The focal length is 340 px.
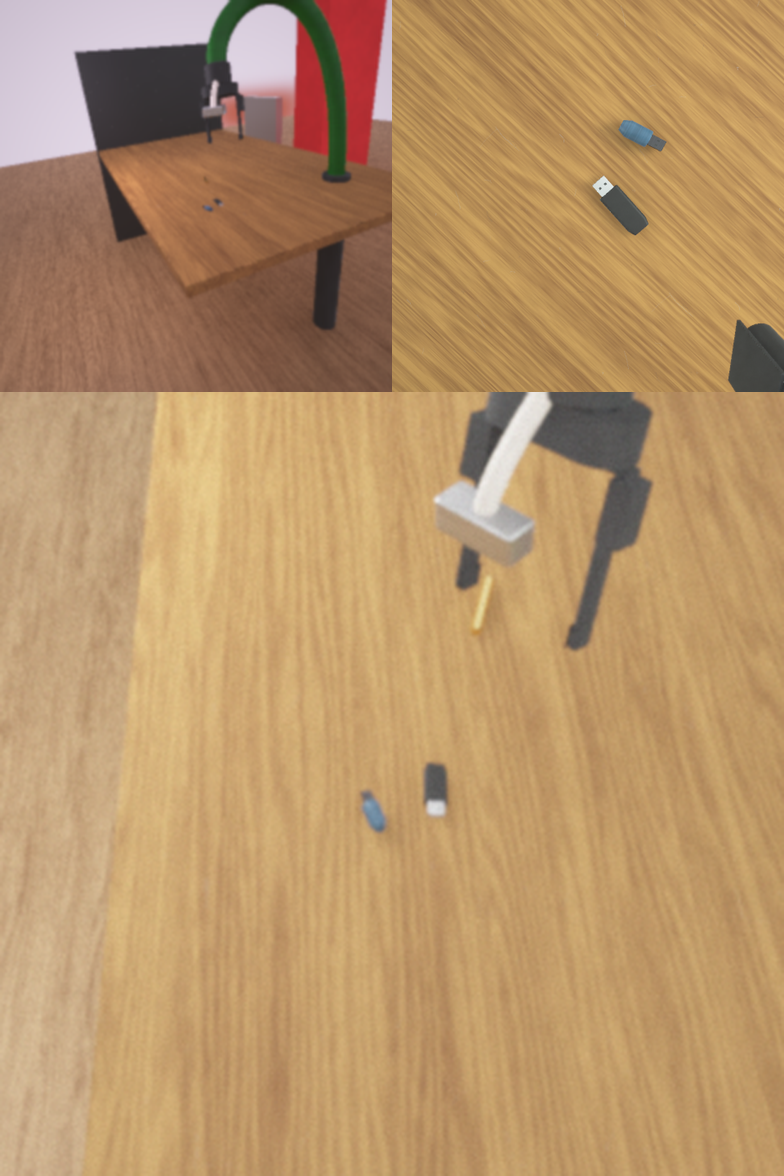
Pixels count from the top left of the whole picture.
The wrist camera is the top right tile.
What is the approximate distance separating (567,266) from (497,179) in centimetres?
9.1

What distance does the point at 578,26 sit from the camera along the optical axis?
257 millimetres

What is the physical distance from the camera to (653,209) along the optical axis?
0.886 ft

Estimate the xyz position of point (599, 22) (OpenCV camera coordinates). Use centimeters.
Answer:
(0.8, -13.1, 25.7)

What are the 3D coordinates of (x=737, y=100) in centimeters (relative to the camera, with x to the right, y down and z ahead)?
(11.1, -7.2, 26.1)

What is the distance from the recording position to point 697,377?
0.283 m

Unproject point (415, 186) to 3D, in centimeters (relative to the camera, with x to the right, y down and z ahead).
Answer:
(-14.4, -0.8, 27.0)

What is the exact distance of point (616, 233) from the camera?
0.893 ft

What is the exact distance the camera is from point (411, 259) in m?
0.276

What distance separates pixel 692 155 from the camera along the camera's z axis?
266 mm

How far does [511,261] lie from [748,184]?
196 mm

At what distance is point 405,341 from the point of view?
28.4 cm

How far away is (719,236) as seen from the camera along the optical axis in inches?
10.69

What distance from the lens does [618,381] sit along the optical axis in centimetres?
28.4
